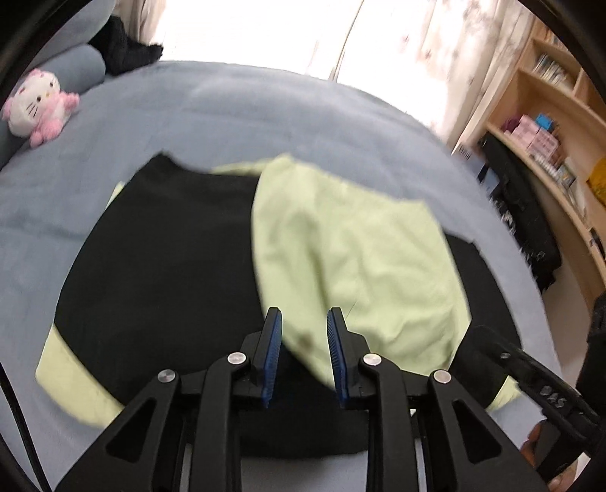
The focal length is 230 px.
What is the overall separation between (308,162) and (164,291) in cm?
28.2

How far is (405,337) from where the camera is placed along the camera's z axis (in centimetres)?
16.9

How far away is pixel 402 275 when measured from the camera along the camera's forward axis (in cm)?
20.8

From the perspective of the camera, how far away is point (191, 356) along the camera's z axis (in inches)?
5.17

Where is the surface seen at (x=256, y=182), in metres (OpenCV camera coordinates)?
(-0.050, -0.084, 0.251)

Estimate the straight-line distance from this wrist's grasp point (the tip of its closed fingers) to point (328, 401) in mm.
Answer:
72

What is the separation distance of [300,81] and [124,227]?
0.827 m

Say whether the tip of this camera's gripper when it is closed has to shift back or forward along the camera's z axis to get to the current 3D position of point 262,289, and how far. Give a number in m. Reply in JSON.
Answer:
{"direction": "forward", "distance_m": 0.040}

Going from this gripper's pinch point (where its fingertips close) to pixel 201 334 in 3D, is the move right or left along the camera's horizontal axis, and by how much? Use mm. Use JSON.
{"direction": "left", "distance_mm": 68}

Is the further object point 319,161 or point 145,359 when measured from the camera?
point 319,161

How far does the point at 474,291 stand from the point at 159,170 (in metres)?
0.445

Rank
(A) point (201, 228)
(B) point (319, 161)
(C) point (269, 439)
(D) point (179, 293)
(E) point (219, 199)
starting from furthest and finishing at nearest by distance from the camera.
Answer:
1. (B) point (319, 161)
2. (E) point (219, 199)
3. (A) point (201, 228)
4. (D) point (179, 293)
5. (C) point (269, 439)

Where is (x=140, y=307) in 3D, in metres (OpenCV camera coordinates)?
(-0.117, 0.037, 0.137)

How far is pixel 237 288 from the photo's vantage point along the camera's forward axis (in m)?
0.170

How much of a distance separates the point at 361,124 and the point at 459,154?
93.0 centimetres

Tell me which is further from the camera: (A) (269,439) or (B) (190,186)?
(B) (190,186)

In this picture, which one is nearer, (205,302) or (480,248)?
(205,302)

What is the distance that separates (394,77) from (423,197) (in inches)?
36.91

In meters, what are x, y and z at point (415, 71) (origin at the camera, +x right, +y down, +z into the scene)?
(0.585, -0.948, 0.798)

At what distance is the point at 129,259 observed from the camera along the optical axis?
155mm

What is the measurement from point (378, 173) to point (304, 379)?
0.368 meters

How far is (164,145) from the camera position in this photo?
0.280m

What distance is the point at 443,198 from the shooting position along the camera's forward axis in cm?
43.4

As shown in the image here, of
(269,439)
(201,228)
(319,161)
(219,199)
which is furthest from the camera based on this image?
(319,161)

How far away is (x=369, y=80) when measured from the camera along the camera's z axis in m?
0.876

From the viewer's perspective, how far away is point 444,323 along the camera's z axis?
0.184 metres

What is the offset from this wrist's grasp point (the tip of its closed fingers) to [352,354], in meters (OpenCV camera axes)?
(0.020, 0.002, -0.049)
